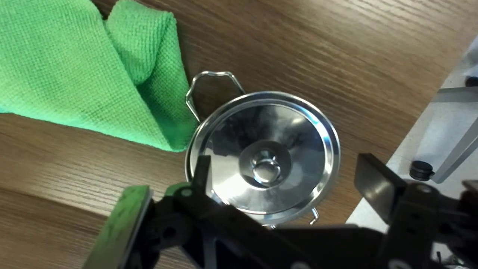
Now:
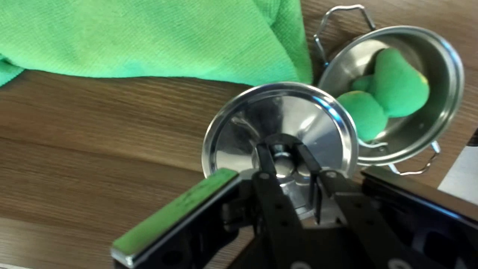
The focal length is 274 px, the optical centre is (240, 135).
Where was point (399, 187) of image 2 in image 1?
on the gripper
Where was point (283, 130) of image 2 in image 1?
hidden
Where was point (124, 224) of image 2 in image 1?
[4, 258]
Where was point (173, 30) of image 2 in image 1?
[32, 74]
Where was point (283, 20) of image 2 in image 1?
[162, 74]
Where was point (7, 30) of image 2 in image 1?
out of view
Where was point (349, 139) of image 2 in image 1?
hidden
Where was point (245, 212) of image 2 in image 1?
on the gripper
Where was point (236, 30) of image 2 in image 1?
[98, 84]
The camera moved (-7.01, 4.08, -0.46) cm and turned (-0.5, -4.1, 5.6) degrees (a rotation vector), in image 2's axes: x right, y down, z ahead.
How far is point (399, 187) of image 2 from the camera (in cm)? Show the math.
Match in image 1: it moves with the camera, so can't triangulate
Depth ≈ 11.2 cm
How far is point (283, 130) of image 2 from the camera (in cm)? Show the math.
Match in image 1: hidden, so can't triangulate
Depth ≈ 17.0 cm
